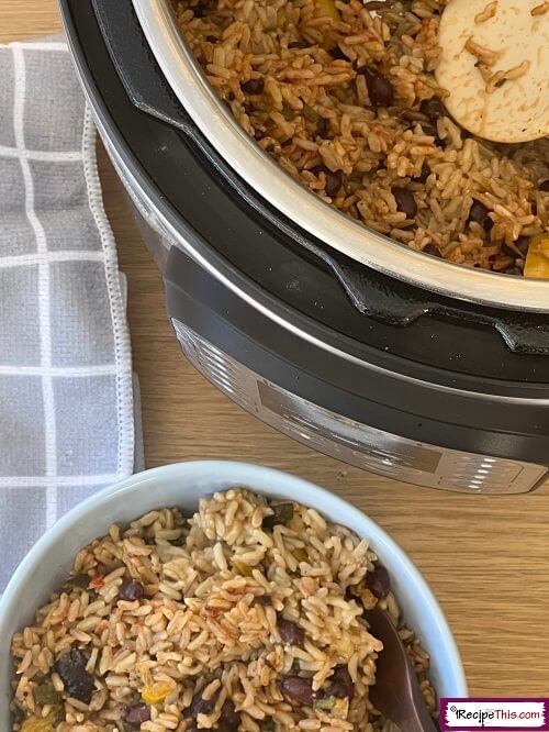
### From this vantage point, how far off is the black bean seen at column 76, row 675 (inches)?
Depth: 16.7in.

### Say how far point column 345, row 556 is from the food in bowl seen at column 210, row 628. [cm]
I get 4.6cm.

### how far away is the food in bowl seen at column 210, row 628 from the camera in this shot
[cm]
Depth: 41.6cm.

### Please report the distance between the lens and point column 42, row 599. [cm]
It's 43.5cm away.

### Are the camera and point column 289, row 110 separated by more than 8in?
Yes.

